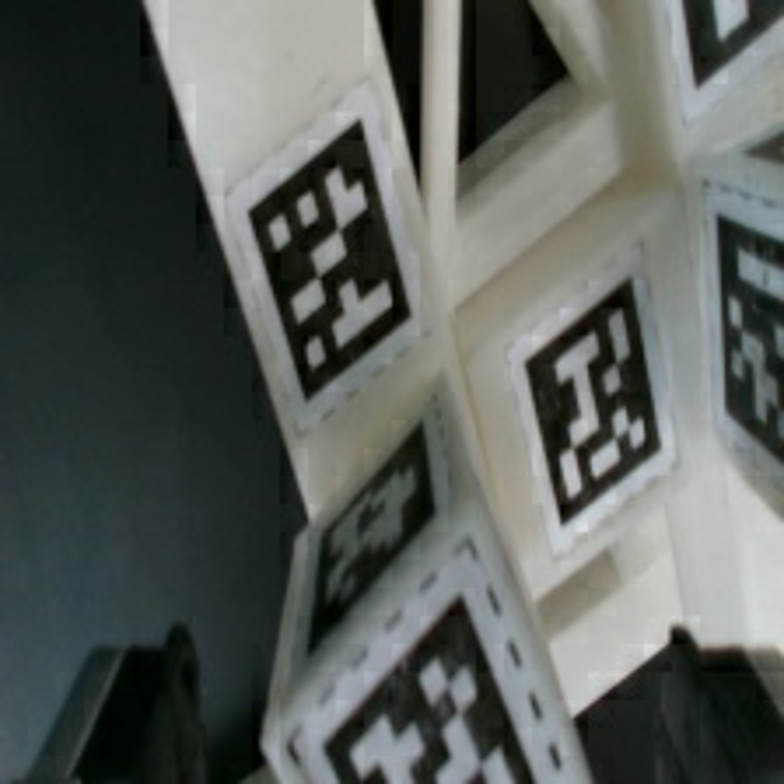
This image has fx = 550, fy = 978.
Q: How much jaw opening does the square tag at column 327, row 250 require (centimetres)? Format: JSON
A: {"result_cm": 2.6}
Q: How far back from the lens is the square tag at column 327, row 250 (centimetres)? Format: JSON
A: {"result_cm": 9.1}
